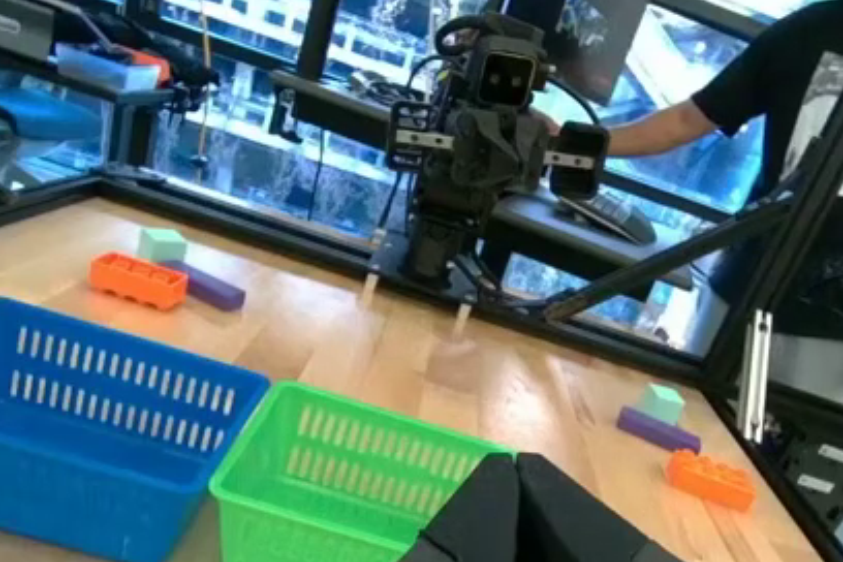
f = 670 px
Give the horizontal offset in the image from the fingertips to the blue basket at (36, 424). 238 millimeters left
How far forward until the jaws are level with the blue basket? about 232 millimeters
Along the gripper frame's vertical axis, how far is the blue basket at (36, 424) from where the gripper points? 97 millimeters down
